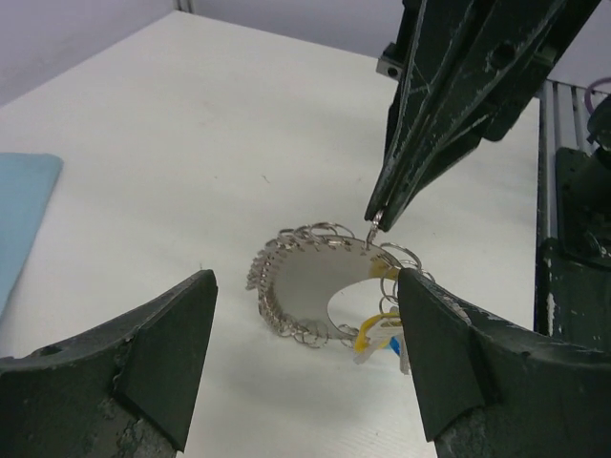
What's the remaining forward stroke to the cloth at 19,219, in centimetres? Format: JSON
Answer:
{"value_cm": 16.1}
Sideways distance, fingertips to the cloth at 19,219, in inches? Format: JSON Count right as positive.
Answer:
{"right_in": -11.2}
